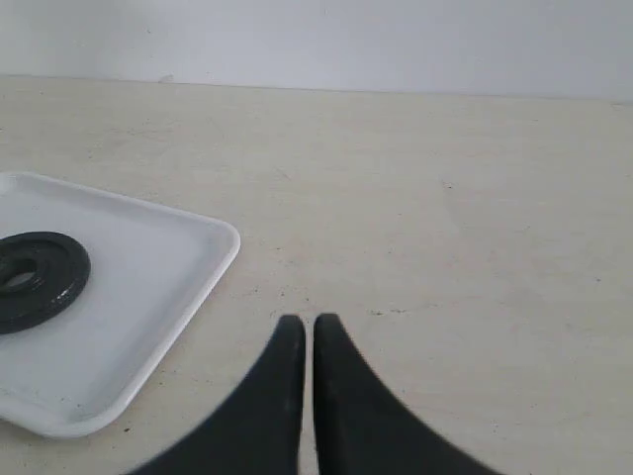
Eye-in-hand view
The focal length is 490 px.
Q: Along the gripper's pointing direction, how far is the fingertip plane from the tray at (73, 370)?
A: Approx. 149mm.
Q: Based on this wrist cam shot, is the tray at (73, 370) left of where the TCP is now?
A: Yes.
